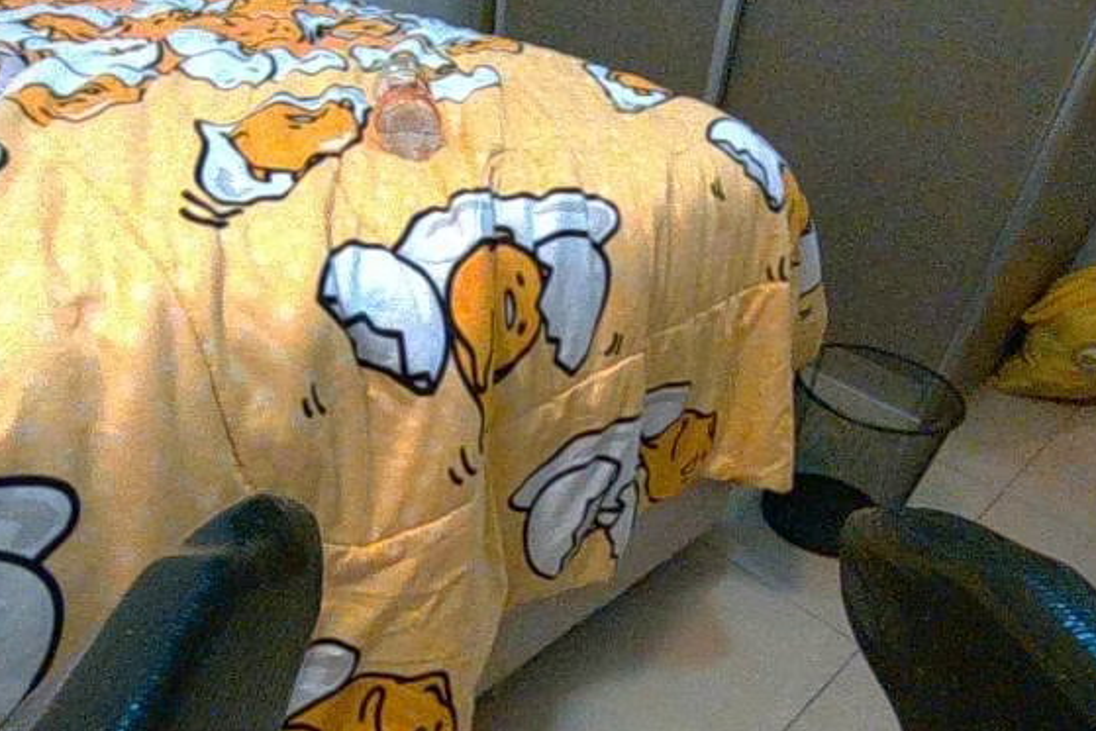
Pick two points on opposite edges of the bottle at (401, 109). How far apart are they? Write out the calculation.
Actual span ~ 4.8 cm
Endpoints: (376, 120), (430, 98)
Span in the image = sqrt((430 - 376)**2 + (120 - 98)**2) = 58 px
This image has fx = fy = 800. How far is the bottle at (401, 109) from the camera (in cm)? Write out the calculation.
Depth = focal length * actual span / span in the image = 800 * 4.8 / 58 = 66.2 cm
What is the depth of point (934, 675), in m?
0.084
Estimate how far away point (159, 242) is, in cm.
46.7
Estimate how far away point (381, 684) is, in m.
0.584
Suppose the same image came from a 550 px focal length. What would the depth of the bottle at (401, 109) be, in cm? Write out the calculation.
Depth = focal length * actual span / span in the image = 550 * 4.8 / 58 = 45.5 cm
